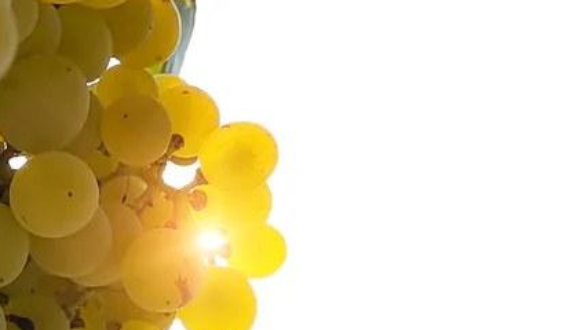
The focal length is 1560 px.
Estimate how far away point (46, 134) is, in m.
0.255
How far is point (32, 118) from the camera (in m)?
0.253
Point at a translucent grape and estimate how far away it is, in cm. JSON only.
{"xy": [40, 103], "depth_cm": 25.3}
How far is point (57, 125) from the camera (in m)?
0.255
